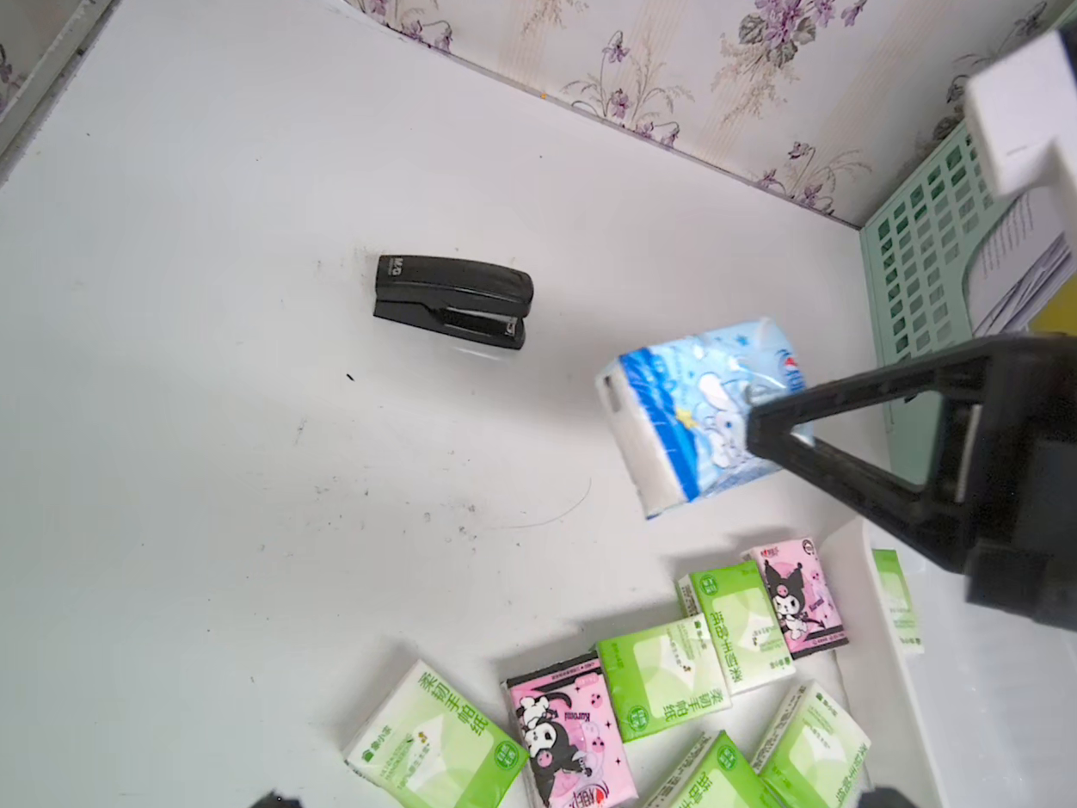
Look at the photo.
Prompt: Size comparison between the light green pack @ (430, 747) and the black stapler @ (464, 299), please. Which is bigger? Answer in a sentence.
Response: The black stapler is bigger.

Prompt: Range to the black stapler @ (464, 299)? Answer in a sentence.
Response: It's roughly 37.9 centimeters from the lens.

